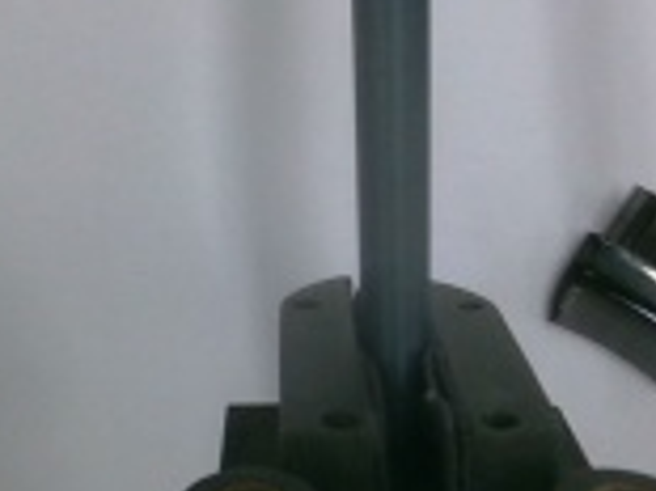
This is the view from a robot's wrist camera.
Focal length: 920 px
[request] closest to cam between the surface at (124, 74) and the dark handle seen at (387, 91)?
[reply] When the surface at (124, 74) and the dark handle seen at (387, 91) are compared by distance to the camera, the closer is the dark handle seen at (387, 91).
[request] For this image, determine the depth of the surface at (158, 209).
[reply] The range from the camera to the surface at (158, 209) is 15.1 centimeters.
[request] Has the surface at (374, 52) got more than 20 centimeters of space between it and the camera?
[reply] no
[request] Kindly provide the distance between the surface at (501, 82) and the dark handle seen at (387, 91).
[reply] The vector from the surface at (501, 82) to the dark handle seen at (387, 91) has a length of 7.6 centimeters.
